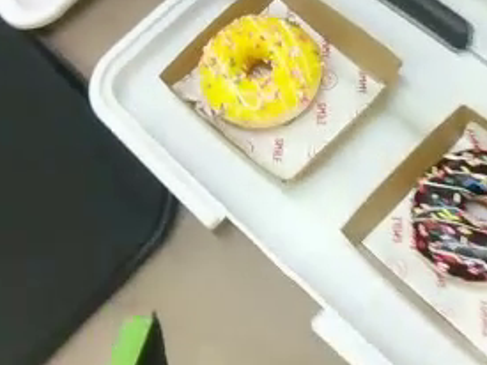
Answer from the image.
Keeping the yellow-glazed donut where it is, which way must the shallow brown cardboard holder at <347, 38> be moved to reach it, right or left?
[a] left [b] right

a

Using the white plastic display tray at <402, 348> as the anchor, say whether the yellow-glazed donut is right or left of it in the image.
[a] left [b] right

a

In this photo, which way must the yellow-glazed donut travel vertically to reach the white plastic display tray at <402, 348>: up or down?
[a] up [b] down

b

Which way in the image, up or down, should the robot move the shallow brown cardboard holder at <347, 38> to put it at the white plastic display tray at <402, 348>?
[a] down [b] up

a

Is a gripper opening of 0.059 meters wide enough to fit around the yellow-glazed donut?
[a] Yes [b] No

b

